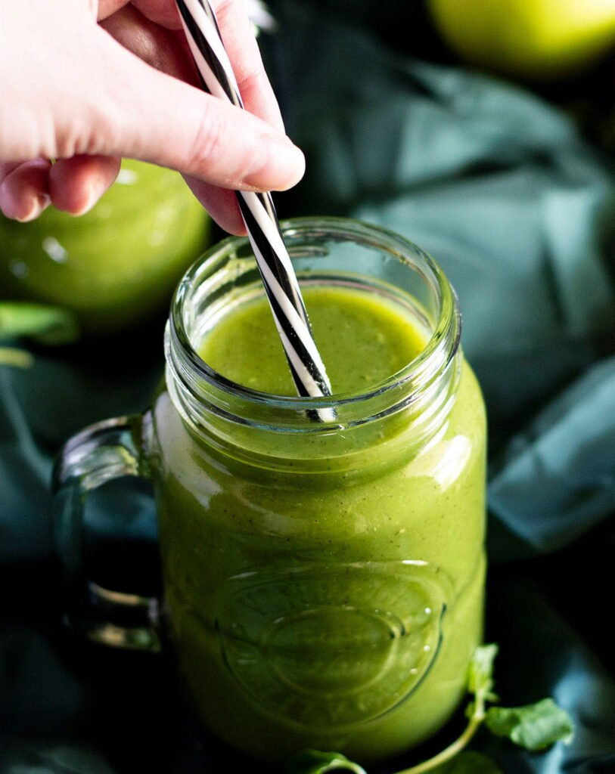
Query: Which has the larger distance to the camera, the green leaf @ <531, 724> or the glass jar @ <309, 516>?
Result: green leaf
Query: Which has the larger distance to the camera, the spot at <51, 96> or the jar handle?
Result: jar handle
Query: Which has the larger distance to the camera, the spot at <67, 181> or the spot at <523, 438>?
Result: spot at <523, 438>
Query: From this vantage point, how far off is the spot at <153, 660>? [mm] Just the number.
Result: 444
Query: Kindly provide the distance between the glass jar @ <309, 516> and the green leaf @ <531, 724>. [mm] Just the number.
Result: 104
